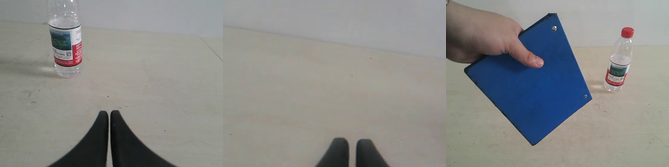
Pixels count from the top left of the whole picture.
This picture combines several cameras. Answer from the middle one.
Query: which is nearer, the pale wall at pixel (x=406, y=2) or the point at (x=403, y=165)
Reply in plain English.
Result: The point at (x=403, y=165), I think.
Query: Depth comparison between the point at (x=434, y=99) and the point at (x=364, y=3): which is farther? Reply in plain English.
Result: The point at (x=364, y=3) is farther.
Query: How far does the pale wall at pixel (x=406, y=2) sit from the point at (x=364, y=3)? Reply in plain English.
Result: Estimated: 84mm.
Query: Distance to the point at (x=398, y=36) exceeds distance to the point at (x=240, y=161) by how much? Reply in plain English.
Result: By about 283mm.
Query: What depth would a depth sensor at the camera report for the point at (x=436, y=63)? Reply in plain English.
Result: About 655mm.
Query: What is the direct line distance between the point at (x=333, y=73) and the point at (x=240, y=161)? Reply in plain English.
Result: Close to 252mm.
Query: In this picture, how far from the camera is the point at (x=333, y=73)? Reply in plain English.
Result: It's roughly 558mm from the lens.
